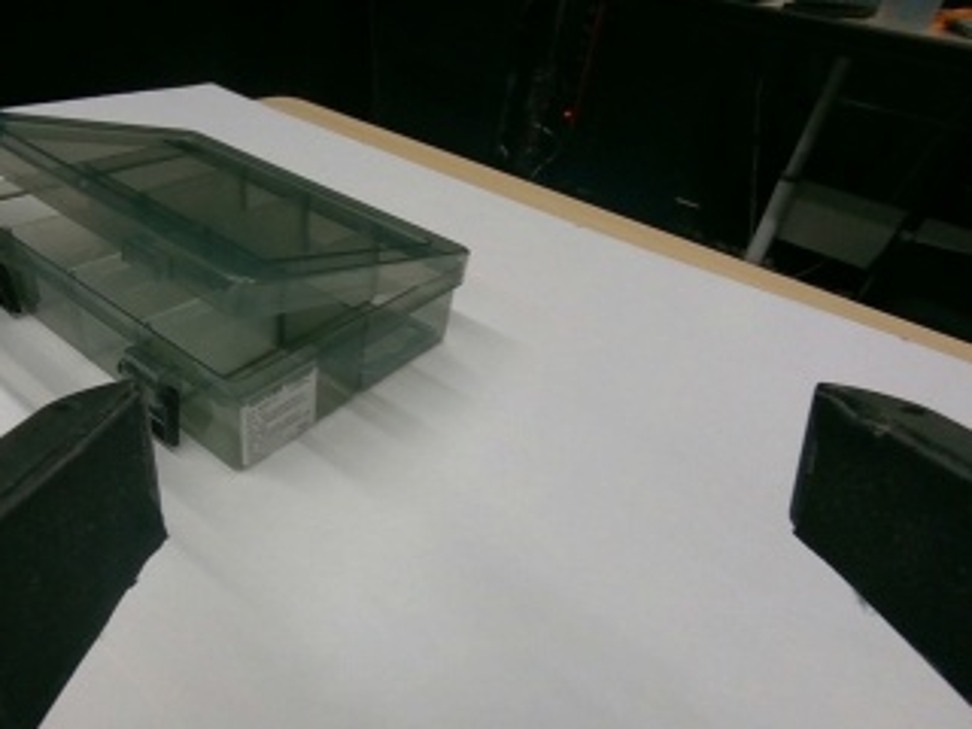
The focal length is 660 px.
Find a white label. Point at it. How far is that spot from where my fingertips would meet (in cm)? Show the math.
Where the fingertips would meet: pixel (470, 401), depth ≈ 11.2 cm
White label: pixel (277, 417), depth ≈ 23.2 cm
Ahead = object depth - fingertip depth = 23.2 - 11.2 = 12.0 cm
Right of the fingertips ≈ -5.8 cm
Down from the fingertips ≈ 1.3 cm
Distance = √(ahead² + right² + down²) = √(12.0² + (-5.8)² + 1.3²) = 13.4 cm
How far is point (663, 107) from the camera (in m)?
1.798
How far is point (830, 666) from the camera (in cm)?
19.6
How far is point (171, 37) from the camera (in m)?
1.146
